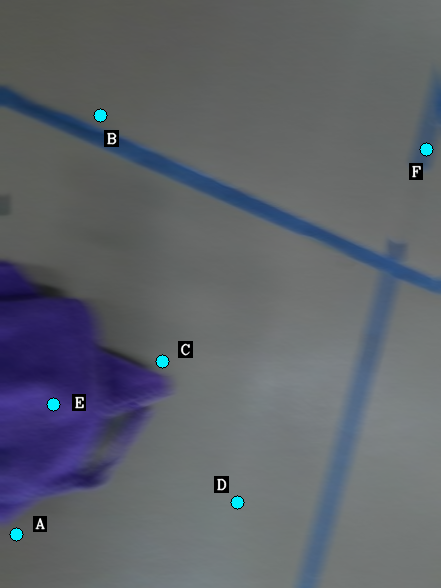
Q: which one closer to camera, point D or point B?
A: Point B.
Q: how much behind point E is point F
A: Approximately 0.11 m.
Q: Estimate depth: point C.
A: Approximately 0.23 m.
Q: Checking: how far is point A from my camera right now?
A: Approximately 0.21 m.
